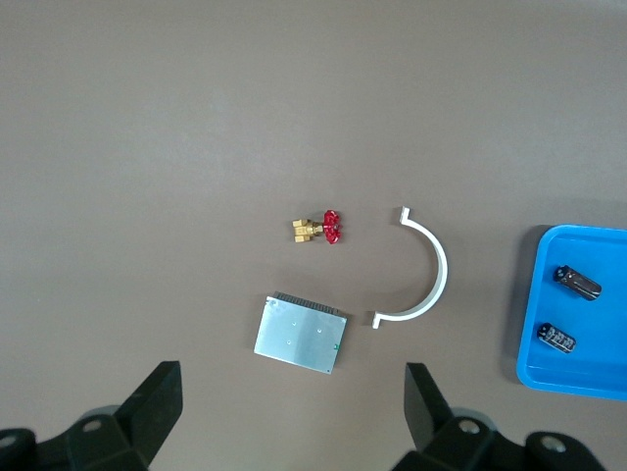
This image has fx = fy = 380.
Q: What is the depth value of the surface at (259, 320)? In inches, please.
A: 25.4 in
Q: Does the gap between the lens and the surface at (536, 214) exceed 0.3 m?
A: yes
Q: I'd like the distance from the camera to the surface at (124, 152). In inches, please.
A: 24.5 in
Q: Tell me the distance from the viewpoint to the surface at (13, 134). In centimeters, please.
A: 63.2 cm
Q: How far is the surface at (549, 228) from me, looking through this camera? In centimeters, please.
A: 58.9 cm
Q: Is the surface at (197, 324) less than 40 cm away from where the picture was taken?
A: no
